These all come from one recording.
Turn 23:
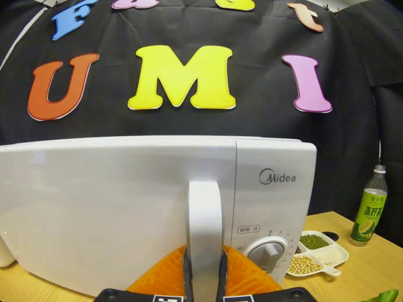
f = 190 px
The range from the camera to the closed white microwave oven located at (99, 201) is 12.4 centimetres.
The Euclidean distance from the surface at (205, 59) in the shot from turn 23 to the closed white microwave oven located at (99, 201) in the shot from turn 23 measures 61.1 centimetres.
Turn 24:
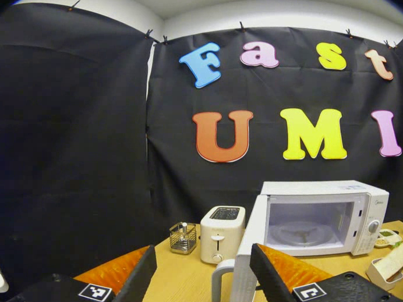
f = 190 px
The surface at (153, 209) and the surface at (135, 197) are 15.2 centimetres apart.
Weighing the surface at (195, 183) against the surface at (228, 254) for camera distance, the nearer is the surface at (228, 254).
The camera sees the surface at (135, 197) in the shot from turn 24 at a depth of 89.7 centimetres.
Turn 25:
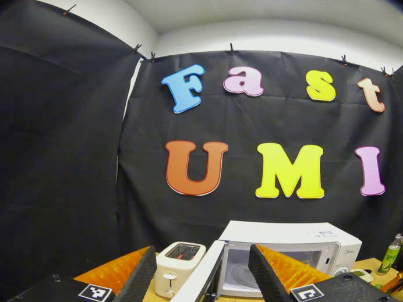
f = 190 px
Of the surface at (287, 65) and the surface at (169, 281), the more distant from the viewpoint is the surface at (287, 65).
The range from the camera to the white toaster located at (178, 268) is 38.0 centimetres.
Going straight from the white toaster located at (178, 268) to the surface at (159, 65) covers 125.1 centimetres.
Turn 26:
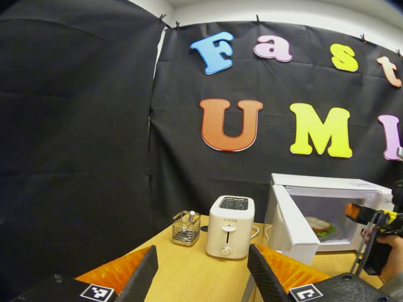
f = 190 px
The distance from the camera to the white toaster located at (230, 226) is 43.8 centimetres.
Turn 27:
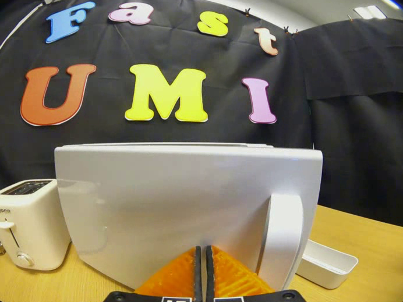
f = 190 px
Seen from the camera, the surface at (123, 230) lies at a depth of 15.8 centimetres.
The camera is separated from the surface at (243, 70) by 89.9 centimetres.
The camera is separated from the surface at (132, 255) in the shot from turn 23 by 12.8 centimetres.
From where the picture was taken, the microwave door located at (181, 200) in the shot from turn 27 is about 13.9 centimetres away.
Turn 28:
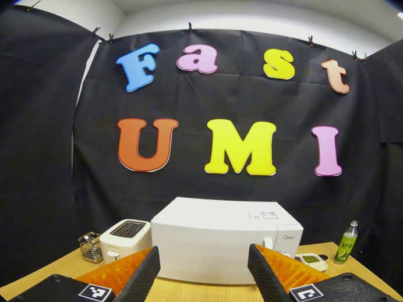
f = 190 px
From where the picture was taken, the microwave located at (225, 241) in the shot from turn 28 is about 40.1 centimetres away.
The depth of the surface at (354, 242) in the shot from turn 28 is 41.5 centimetres.
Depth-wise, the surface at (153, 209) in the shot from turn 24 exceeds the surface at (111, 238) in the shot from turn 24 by 22.8 centimetres.
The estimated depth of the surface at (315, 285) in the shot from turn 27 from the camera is 17.2 centimetres.
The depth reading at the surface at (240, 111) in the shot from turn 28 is 89.3 centimetres.
